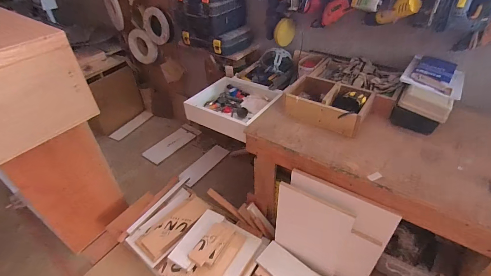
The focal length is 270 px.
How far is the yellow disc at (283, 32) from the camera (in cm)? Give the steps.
Edges: (284, 17), (284, 47)
Real size ≈ 16.2 cm
Apparent size = 47 − 17 = 30 px
Depth = focal length × real size / apparent size = 270 × 16.2 / 30 = 145.8 cm
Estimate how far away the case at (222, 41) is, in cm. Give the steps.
Edges: (183, 43), (253, 38)
Real size ≈ 43.7 cm
Apparent size = √((253 − 183)² + (43 − 38)²) = 70 px
Depth = focal length × real size / apparent size = 270 × 43.7 / 70 = 168.6 cm
